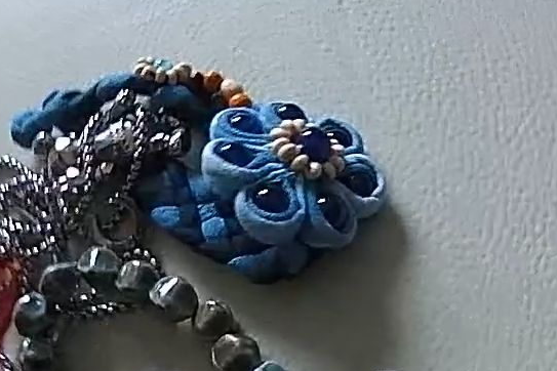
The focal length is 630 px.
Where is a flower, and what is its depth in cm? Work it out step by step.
Position in the image: (301, 183)
Edges: (245, 107), (346, 245)
Size in pixels = √((346 - 245)² + (245 - 107)²) = 171 px
Real size ≈ 3.7 cm
Depth = focal length × real size / size in pixels = 630 × 3.7 / 171 = 13.6 cm
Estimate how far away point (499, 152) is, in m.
0.14
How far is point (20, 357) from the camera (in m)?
0.14
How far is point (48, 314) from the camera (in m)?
0.14
